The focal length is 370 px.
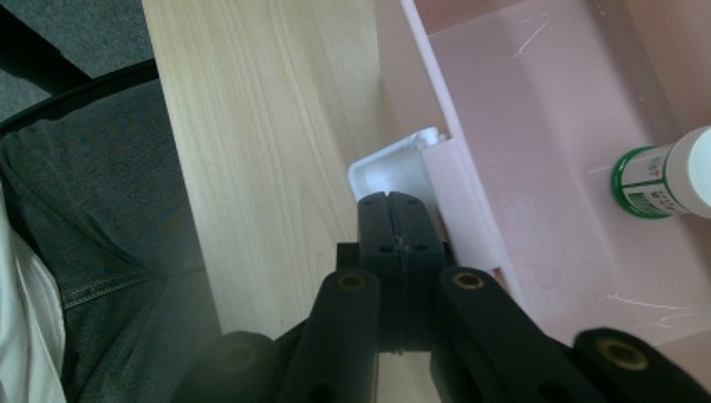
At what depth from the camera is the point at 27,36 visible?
0.353 metres

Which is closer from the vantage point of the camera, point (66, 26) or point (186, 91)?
point (186, 91)

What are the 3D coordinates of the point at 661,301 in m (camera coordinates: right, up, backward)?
(0.165, -0.054, -0.195)

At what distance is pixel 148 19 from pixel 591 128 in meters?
0.280

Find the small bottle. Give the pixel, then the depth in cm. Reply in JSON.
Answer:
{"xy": [671, 180], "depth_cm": 15.3}

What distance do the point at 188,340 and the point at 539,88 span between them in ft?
1.036

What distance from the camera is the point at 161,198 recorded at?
0.308 m

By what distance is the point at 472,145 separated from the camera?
0.685 ft

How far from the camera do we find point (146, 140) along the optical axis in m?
0.304

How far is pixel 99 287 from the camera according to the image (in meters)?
0.294

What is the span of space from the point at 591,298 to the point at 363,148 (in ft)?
0.497

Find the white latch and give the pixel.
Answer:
(394, 168)

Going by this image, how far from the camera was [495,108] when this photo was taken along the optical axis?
0.209 m

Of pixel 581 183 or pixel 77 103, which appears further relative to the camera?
pixel 77 103

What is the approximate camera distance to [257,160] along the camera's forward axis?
22.3cm

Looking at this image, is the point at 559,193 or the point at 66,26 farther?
the point at 66,26

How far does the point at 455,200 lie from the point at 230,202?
0.552ft

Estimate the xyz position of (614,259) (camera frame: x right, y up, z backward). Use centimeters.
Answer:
(14.2, -3.2, -19.8)

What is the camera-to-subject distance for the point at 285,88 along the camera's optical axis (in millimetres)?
225
